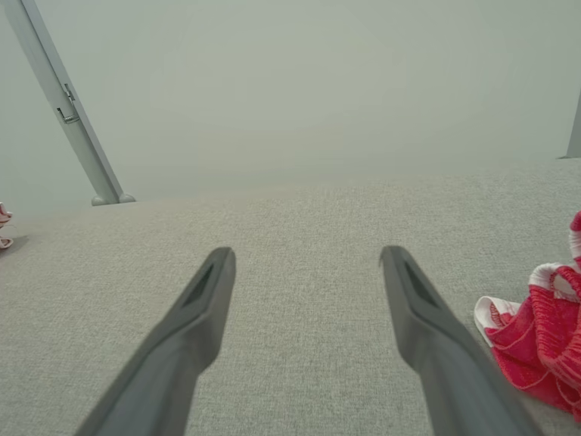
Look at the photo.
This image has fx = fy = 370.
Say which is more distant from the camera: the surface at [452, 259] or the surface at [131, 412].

The surface at [452, 259]

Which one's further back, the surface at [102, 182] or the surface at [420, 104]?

The surface at [102, 182]

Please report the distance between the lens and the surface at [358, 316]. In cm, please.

25.6 cm

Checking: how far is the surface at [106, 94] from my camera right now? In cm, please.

73.2 cm

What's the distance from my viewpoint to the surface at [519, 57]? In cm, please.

57.6 cm

